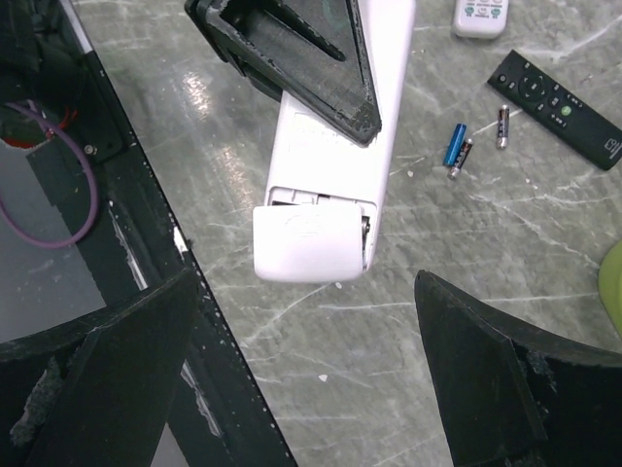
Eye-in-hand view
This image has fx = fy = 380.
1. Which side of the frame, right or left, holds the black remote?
right
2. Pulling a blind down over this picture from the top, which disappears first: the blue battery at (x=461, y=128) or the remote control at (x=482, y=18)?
the remote control
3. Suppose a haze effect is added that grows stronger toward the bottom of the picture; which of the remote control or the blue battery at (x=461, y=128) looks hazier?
the blue battery
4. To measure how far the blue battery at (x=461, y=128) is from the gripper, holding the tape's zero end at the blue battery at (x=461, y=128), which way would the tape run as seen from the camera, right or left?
left
